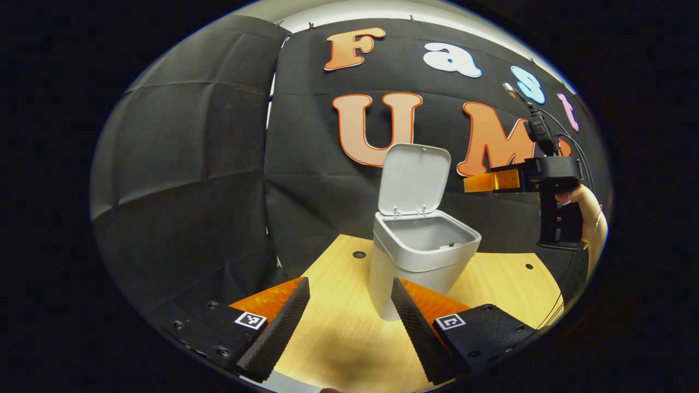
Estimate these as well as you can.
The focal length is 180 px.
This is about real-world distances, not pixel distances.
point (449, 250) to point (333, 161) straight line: 58 centimetres
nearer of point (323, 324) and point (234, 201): point (323, 324)
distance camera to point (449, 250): 28 centimetres
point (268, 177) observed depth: 74 centimetres
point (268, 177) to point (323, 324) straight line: 70 centimetres
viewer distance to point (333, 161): 71 centimetres
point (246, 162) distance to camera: 62 centimetres
